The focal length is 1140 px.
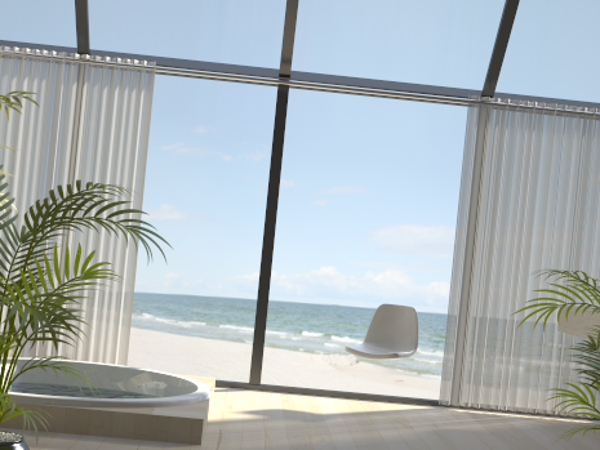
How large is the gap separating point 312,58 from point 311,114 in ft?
2.86

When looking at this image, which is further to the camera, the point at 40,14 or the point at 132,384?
the point at 40,14

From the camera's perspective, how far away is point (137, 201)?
297 inches

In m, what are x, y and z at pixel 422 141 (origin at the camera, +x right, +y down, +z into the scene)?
(1.92, -1.31, 17.90)

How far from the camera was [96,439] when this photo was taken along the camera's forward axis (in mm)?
5343

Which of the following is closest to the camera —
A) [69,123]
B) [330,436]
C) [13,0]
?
[330,436]

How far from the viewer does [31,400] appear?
17.8 feet

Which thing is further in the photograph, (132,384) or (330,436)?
(132,384)

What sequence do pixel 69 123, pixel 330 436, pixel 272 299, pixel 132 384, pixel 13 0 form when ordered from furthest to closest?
pixel 272 299
pixel 13 0
pixel 69 123
pixel 132 384
pixel 330 436

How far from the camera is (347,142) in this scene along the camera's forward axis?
1797 cm

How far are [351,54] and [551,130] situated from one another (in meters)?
10.6

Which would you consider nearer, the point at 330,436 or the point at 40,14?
the point at 330,436

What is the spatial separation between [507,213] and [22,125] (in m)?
3.25

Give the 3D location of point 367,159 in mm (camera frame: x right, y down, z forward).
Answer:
(1055, -1031, 17955)

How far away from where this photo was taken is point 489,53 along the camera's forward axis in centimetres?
1781

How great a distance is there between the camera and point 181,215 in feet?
58.3

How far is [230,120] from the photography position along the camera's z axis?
17.9 metres

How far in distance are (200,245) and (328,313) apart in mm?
2269

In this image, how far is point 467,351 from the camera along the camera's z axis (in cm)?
760

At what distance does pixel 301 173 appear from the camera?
1797 centimetres

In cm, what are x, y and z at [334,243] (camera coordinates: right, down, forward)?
(55, 29, 1794)

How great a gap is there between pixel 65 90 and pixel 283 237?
10.5 m

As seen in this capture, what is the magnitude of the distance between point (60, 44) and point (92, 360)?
1052 centimetres
